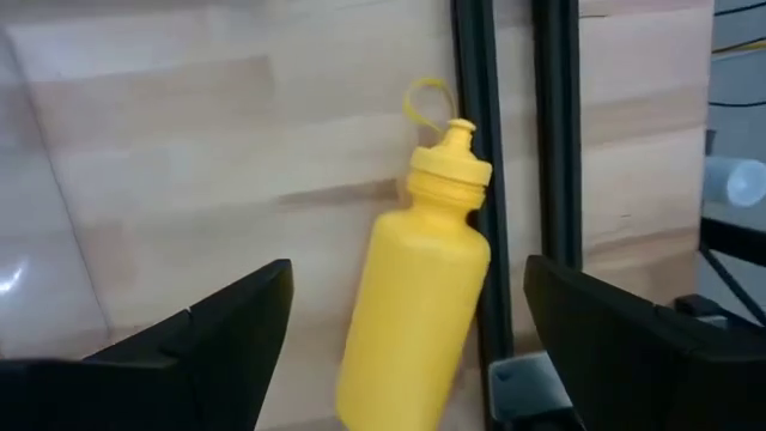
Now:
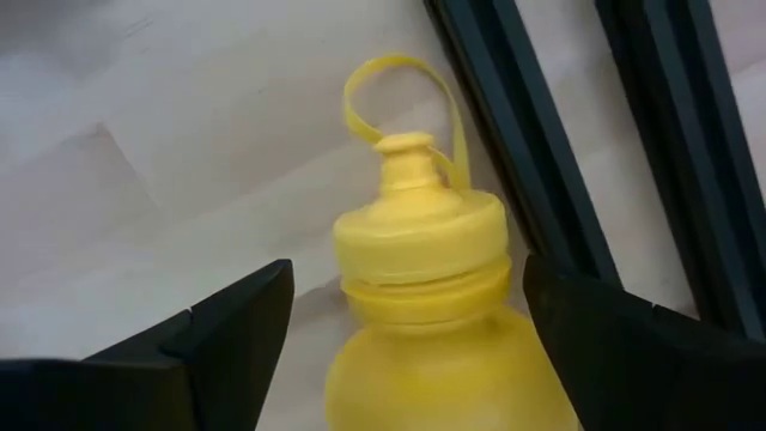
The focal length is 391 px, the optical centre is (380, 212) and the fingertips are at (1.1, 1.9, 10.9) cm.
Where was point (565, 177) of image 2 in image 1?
[496, 166]
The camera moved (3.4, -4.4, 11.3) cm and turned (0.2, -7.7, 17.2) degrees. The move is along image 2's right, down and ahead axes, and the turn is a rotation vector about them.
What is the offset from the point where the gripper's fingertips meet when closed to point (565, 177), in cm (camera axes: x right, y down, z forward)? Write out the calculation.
Same point in image 1: (496, 166)
Lens distortion: small
Without the rotation = (496, 166) rotated by (-0.2, 7.7, -17.2) degrees = (535, 123)
Shift in y = 123 - 177 = -54 px
Pixels from centre = 123 - 212 = -89 px
Depth = (focal length * move down - pixels from centre * move ahead) / shift = (391 * (-4.4) - (-89) * 11.3) / (-54) = (-1720.4 - (-1005.7)) / (-54) = -714.7 / (-54) = 13.2 cm
Right of the camera = (x - centre x) * depth / focal length = (565 - 380) * 13.2 / 391 = 6.2 cm
Down from the camera = (y - centre y) * depth / focal length = (177 - 212) * 13.2 / 391 = -1.2 cm
Offset = (right, down, depth) - fingertips = (6.2, -1.2, 13.2) - (1.1, 1.9, 10.9) = (5.1, -3.1, 2.3) cm
Between the fingers? no
